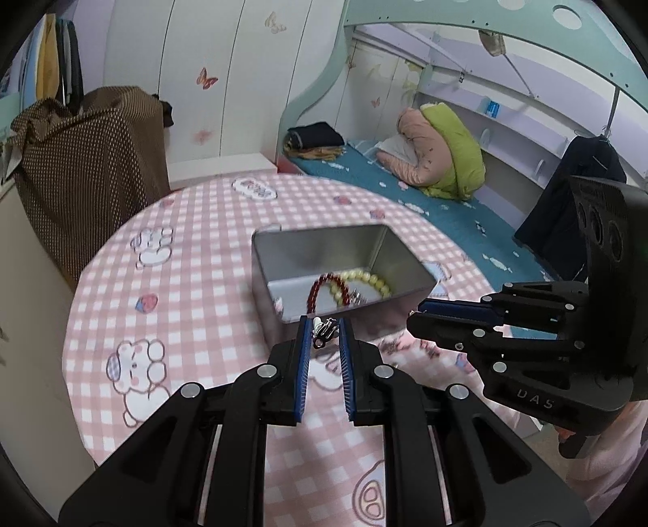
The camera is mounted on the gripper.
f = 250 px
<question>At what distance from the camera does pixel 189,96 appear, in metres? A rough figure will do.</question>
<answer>about 0.99 metres</answer>
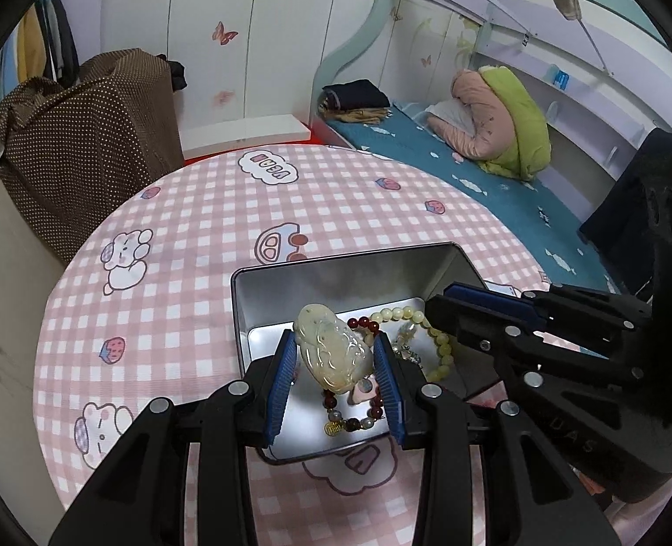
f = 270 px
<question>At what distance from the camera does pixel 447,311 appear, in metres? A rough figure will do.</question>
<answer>about 0.12 metres</answer>
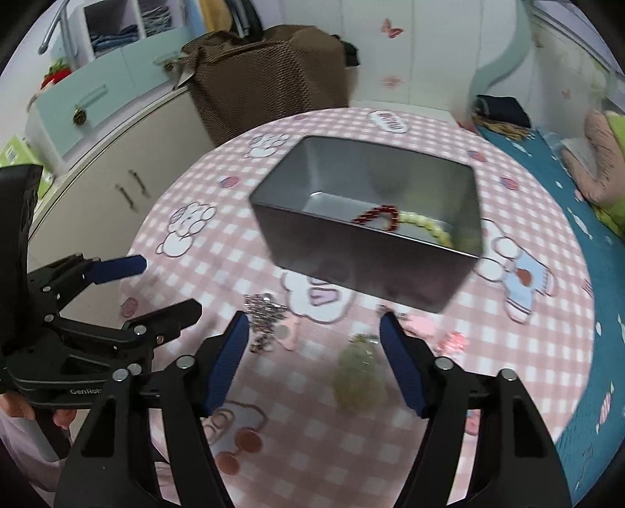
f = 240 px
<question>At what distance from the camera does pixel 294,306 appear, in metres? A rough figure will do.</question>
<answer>about 0.17 metres</answer>
